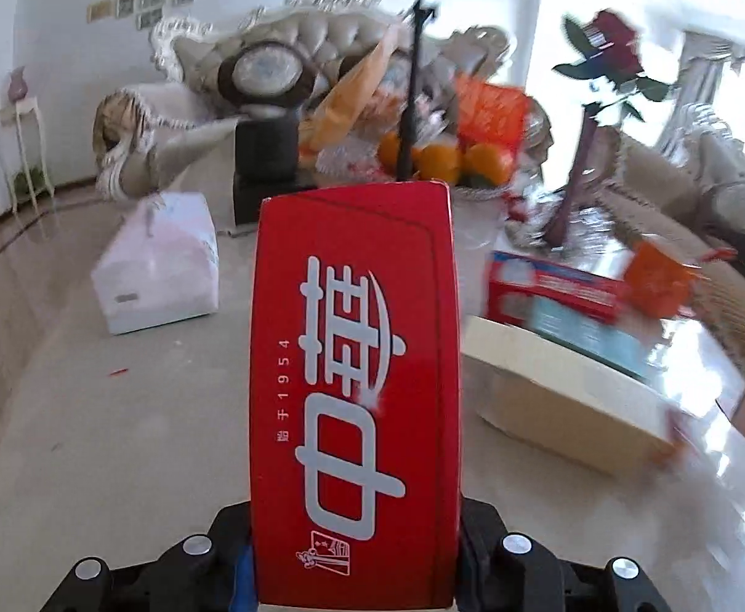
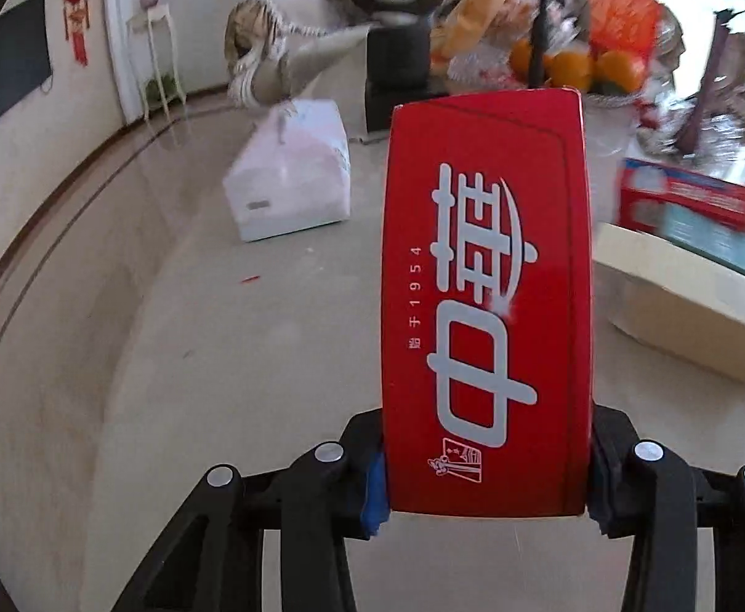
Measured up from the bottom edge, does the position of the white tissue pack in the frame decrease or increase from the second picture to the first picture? decrease
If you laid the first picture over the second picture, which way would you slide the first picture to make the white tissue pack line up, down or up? up
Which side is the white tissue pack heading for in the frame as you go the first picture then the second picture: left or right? right
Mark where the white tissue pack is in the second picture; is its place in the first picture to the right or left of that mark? left
